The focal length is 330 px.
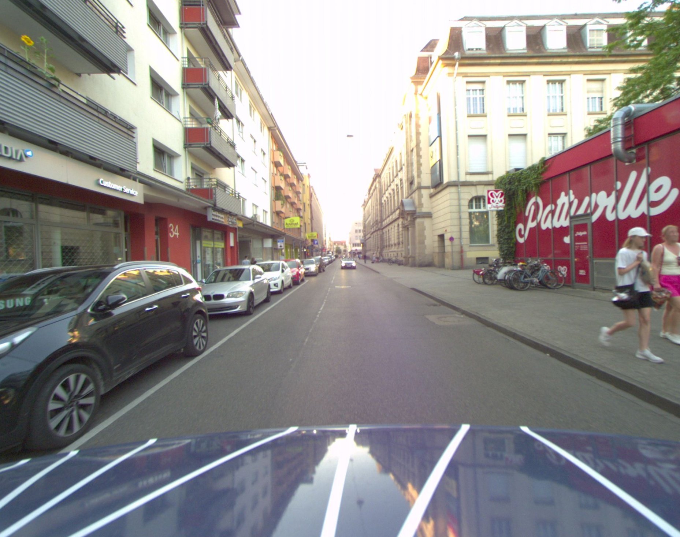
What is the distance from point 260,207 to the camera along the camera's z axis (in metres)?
30.5

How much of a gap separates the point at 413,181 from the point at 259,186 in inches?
635

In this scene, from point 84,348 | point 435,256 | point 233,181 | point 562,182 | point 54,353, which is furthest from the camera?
point 435,256

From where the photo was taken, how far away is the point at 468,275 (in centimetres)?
2252

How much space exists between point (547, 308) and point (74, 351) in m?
9.80

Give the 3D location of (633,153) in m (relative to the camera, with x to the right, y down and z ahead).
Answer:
(8.28, -3.23, 8.93)

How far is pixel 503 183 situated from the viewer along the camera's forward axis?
15.8 metres

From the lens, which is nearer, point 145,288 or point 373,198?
point 145,288

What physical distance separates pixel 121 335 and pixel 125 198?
722 cm

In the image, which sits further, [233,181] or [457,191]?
[457,191]

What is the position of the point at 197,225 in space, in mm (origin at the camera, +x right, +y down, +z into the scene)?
(-7093, -2169, 17003)

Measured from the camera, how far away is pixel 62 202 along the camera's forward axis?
8.95 m

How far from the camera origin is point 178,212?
15065mm

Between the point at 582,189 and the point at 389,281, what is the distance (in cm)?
1116

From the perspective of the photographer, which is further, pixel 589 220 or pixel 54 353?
pixel 589 220

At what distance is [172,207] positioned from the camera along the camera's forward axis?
475 inches

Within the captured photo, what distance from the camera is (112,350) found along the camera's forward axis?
12.4 feet

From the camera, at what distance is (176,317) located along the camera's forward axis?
517 centimetres

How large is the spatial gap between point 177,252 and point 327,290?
6.87 meters

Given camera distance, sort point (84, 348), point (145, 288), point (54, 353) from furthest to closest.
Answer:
point (145, 288) → point (84, 348) → point (54, 353)

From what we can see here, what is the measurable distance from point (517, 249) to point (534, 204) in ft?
8.24

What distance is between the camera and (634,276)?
14.0 feet

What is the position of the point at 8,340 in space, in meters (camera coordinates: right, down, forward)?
(-2.94, 0.64, 3.12)
